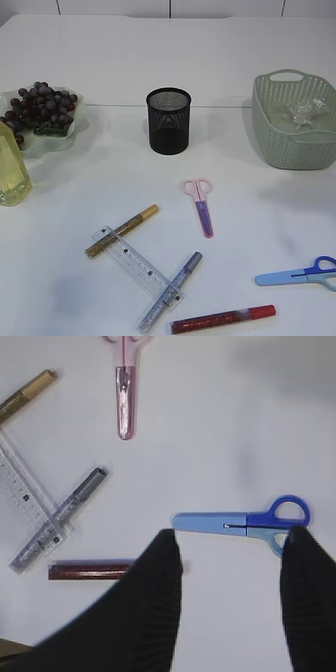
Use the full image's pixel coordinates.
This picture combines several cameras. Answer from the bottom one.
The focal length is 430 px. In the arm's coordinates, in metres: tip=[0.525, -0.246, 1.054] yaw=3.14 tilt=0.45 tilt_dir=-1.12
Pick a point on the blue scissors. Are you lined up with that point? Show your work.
Blue scissors: at (239, 521)
Where the gripper would land: (285, 469)
Offset right in the image ≈ -0.040 m
Offset up in the image ≈ -0.046 m
Image right, in the arm's axes = (cos(yaw), sin(yaw)) = (cos(3.14), sin(3.14)) = (-1.000, 0.002)
Image up, in the arm's axes = (-sin(yaw), cos(yaw)) = (-0.002, -1.000)
Move = offset right × image right + offset up × image up = -0.040 × (-1.000, 0.002) + (-0.046) × (-0.002, -1.000) = (0.040, 0.046) m
New position = tip + move = (0.525, -0.246) + (0.040, 0.046) = (0.565, -0.200) m
Length of the move = √(0.040² + 0.046²) = 0.061 m
Lined up (within 0.02 m)? 0.061 ≥ 0.02, so no
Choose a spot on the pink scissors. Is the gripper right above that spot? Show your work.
Pink scissors: at (125, 369)
Where the gripper would land: (285, 469)
Offset right in the image ≈ -0.150 m
Offset up in the image ≈ 0.094 m
Image right, in the arm's axes = (cos(yaw), sin(yaw)) = (cos(3.14), sin(3.14)) = (-1.000, 0.002)
Image up, in the arm's axes = (-sin(yaw), cos(yaw)) = (-0.002, -1.000)
Move = offset right × image right + offset up × image up = -0.150 × (-1.000, 0.002) + 0.094 × (-0.002, -1.000) = (0.150, -0.094) m
New position = tip + move = (0.525, -0.246) + (0.150, -0.094) = (0.675, -0.340) m
Length of the move = √(0.150² + (-0.094)²) = 0.177 m
Lined up (within 0.02 m)? 0.177 ≥ 0.02, so no
